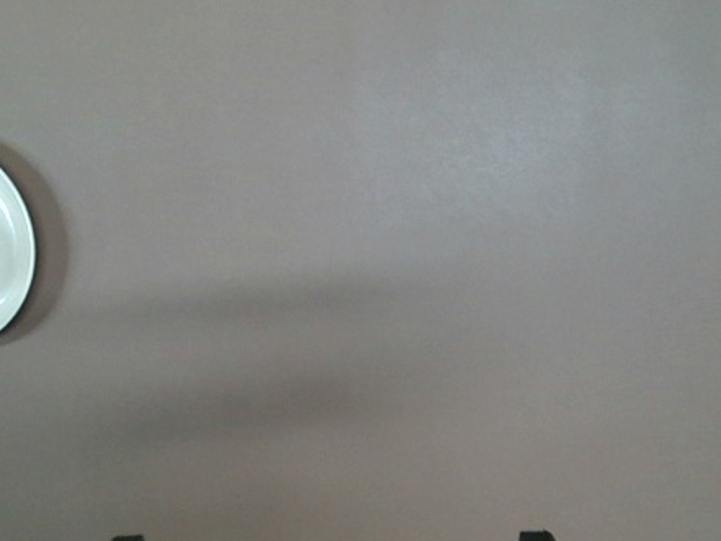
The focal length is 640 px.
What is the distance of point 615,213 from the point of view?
1.808ft

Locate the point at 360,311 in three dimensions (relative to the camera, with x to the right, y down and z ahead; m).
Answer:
(0.000, 0.037, 0.571)

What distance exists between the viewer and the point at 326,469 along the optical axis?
59.0 cm

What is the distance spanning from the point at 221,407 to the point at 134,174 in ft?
0.740

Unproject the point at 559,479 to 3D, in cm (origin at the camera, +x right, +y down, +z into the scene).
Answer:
(18.8, 19.7, 57.9)

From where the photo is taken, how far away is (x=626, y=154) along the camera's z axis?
0.545 meters

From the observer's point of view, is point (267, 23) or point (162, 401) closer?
point (267, 23)

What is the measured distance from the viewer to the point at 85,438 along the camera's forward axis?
1.961 ft

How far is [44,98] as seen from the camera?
0.568m

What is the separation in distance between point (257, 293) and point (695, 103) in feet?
1.357

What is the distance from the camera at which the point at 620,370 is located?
566 mm

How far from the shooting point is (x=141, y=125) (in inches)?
22.26

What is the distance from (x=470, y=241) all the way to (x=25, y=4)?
0.433 metres

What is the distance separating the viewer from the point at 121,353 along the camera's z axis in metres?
0.588

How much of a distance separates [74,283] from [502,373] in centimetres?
40.0

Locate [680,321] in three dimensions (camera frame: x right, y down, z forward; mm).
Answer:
(288, 46, 558)

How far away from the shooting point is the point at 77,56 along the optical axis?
0.562 m

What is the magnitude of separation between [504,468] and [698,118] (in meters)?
0.354

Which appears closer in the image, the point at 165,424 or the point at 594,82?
the point at 594,82

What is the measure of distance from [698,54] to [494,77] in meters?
0.172
